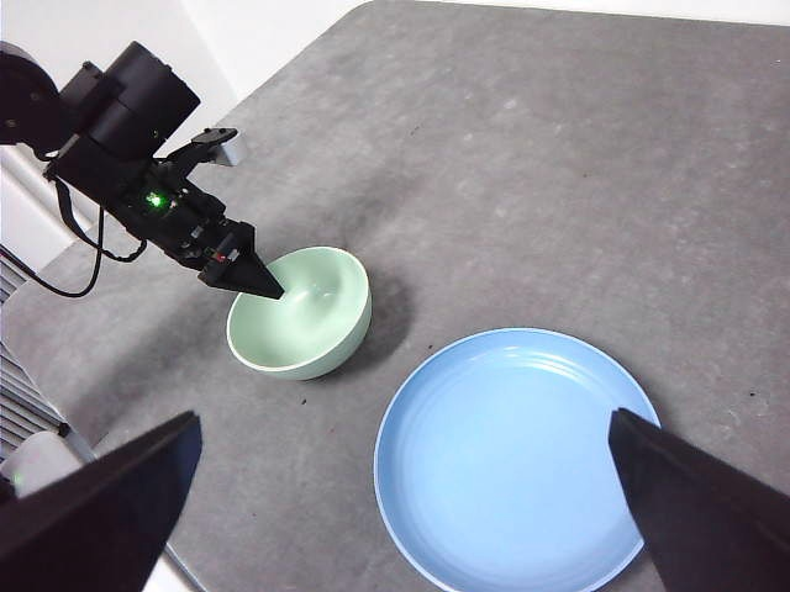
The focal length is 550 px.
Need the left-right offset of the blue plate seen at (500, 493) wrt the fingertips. Estimate: 7 cm to the right.
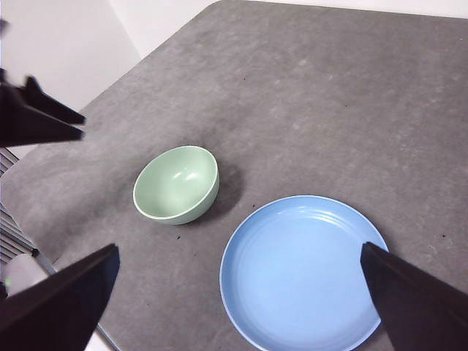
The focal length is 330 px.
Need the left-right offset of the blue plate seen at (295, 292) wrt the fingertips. Estimate: 6 cm to the right.
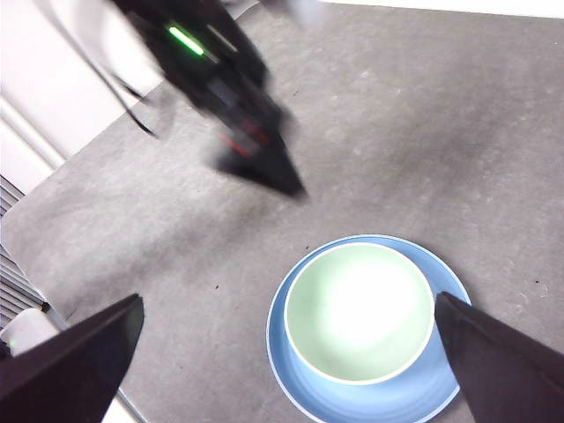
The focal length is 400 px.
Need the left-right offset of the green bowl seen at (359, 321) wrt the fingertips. Estimate: 7 cm to the right.
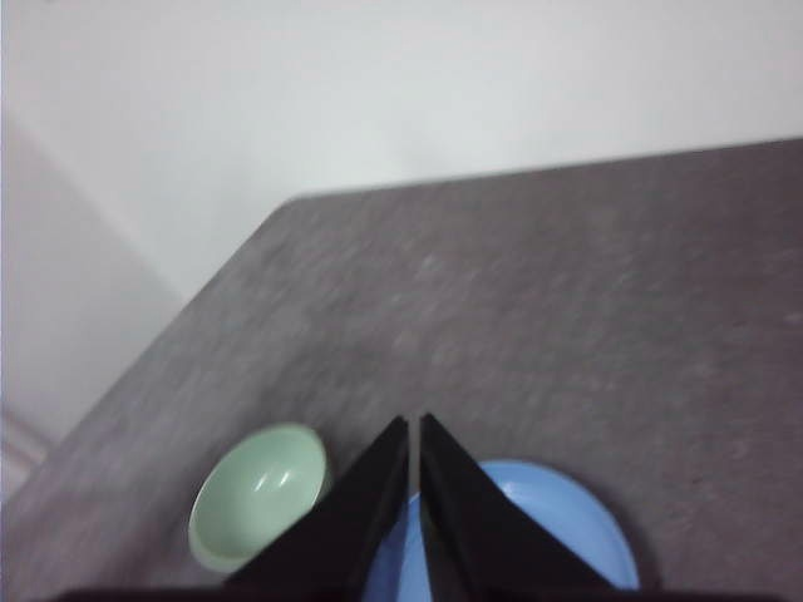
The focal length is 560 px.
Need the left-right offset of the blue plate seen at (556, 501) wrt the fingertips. Estimate: 11 cm to the right.
